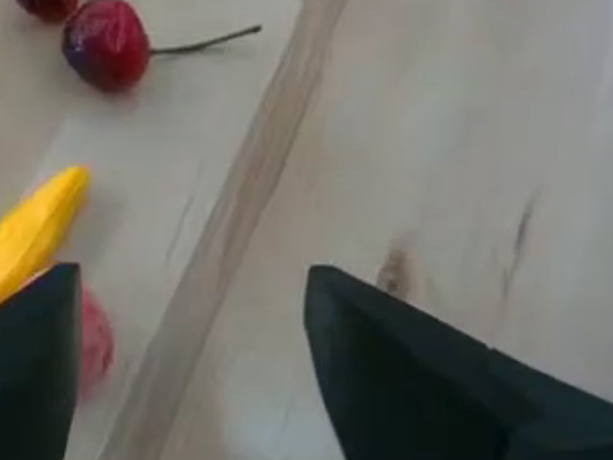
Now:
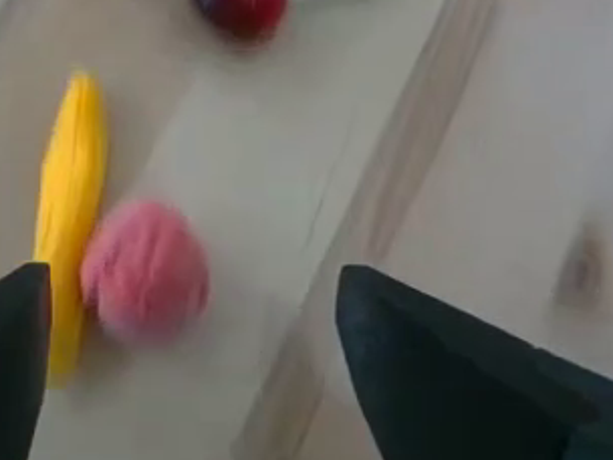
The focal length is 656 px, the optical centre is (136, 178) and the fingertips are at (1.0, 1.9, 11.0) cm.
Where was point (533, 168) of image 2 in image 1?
[354, 197]
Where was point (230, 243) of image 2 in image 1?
[97, 271]
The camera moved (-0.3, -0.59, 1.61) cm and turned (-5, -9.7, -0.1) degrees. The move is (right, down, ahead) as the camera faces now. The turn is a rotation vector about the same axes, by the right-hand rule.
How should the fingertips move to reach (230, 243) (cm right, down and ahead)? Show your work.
Match in image 1: (97, 271)
Lens distortion: small
Corrected for the turn = (97, 271) rotated by (5, 9.7, 0.1) degrees = (208, 213)
Parallax in y = 213 − 243 = -30 px
Pixels from centre = 213 − 178 = 35 px
Depth = (focal length × move down − pixels from centre × move ahead) / parallax = (656 × (-0.59) − 35 × 1.61) / (-30) = (-387.04 − 56.35) / (-30) = -443.39 / (-30) = 14.8 cm
Right of the camera = (x − centre x) × depth / focal length = (230 − 136) × 14.8 / 656 = 2.1 cm
Down from the camera = (y − centre y) × depth / focal length = (243 − 178) × 14.8 / 656 = 1.5 cm
From the fingertips = (right, down, depth) − fingertips = (2.1, 1.5, 14.8) − (1.0, 1.9, 11.0) = (1.1, -0.4, 3.8) cm
Would closing now pinch that exact spot? no
